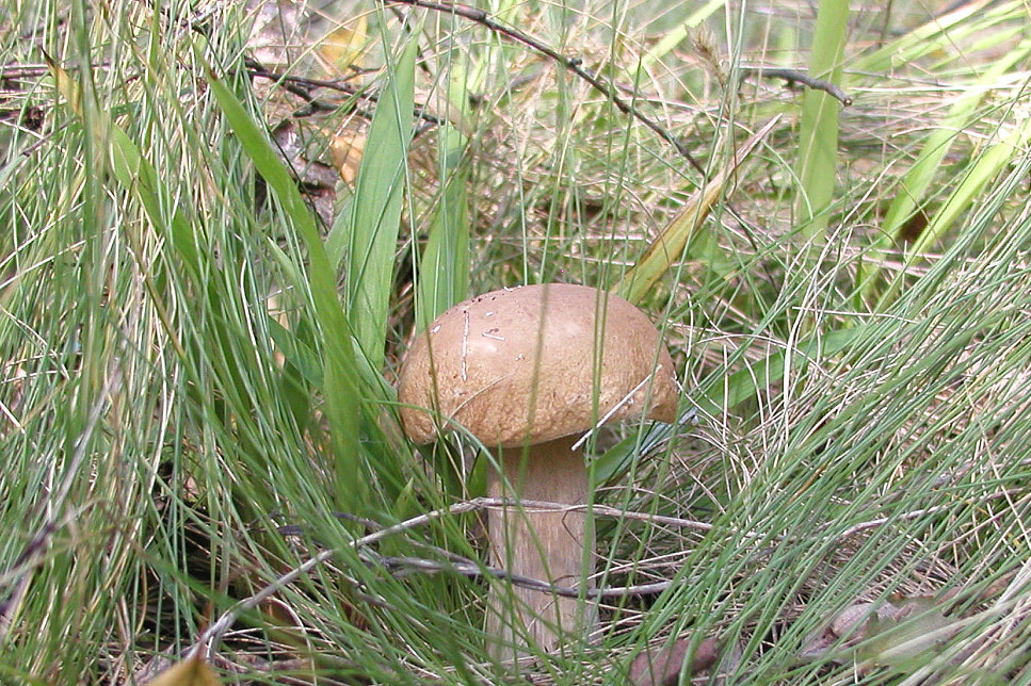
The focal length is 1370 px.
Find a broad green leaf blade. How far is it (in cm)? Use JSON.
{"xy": [319, 297], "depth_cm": 40.4}
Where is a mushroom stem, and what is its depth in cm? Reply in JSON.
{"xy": [541, 545], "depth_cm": 43.2}
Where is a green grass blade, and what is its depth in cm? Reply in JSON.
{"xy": [379, 210], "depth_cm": 45.7}
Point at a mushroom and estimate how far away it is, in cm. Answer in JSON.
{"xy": [535, 430], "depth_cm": 40.4}
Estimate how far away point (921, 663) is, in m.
0.369
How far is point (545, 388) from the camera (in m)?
0.400
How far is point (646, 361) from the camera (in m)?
0.417
